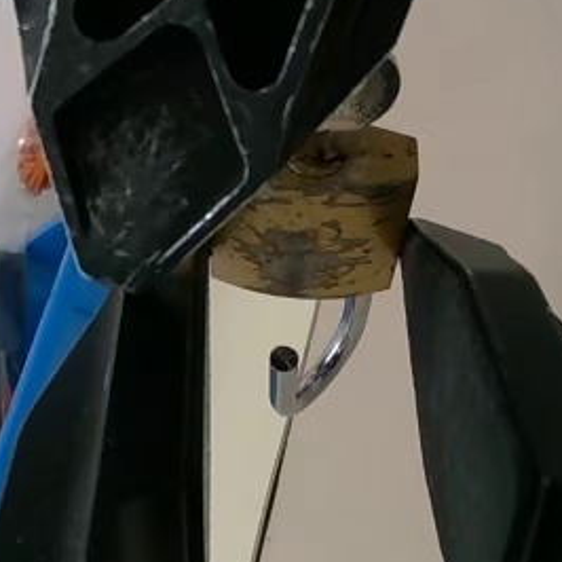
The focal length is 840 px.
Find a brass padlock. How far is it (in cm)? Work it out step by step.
Pixel: (317, 235)
Opposite edges: (295, 296), (334, 131)
Span in the image = sqrt((334 - 295)^2 + (296 - 131)^2) = 170 px
True span ≈ 2.0 cm
Depth = focal length * true span / span in the image = 840 * 2.0 / 170 = 9.9 cm
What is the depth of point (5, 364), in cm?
48.0
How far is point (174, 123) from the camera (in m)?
0.07
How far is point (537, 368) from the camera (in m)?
0.07
